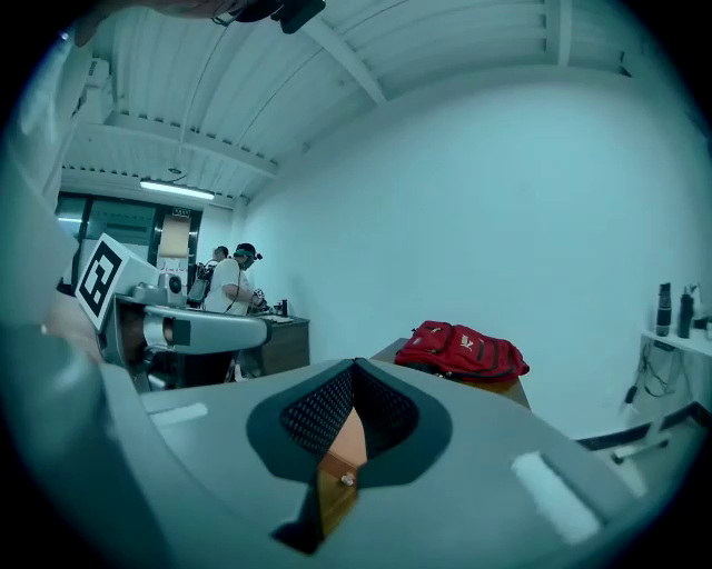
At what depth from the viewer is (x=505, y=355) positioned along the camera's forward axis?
49.6 centimetres

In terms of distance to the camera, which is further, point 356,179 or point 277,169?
point 277,169

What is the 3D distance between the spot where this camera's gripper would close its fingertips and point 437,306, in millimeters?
901

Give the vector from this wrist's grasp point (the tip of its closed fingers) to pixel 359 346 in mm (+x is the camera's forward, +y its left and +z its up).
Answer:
(1084, -29, -433)

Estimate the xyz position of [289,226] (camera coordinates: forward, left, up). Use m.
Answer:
(1.815, 0.773, 0.626)

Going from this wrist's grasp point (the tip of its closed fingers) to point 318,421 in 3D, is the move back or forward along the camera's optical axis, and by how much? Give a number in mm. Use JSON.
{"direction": "back", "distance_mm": 40}

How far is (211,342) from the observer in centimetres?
9.5

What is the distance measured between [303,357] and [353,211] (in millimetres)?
1370

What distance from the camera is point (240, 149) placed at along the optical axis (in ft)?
5.53

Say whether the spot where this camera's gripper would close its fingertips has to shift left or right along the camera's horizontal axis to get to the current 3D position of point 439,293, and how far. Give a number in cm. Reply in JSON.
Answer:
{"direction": "right", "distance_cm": 46.6}

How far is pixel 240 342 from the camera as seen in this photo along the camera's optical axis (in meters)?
0.11

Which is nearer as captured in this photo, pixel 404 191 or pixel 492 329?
pixel 492 329

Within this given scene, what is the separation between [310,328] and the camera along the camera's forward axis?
1530 millimetres

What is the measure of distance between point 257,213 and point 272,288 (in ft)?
4.78

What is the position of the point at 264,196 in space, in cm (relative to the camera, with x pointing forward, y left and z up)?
(240.9, 153.2, 139.6)

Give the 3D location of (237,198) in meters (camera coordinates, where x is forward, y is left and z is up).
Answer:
(2.949, 2.554, 1.759)

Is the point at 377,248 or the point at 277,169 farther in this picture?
the point at 277,169

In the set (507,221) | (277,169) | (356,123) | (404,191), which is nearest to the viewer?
(507,221)

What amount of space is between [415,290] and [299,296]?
1.15 meters

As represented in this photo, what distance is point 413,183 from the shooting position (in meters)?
0.96

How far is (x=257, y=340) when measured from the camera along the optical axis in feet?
0.39

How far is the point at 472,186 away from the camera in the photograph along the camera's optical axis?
75.1cm

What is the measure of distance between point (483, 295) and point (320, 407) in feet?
3.07

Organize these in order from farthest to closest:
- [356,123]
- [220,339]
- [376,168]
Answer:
[356,123] → [376,168] → [220,339]

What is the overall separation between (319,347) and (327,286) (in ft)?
1.88

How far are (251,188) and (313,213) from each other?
2301mm

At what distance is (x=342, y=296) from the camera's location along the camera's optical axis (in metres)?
1.30
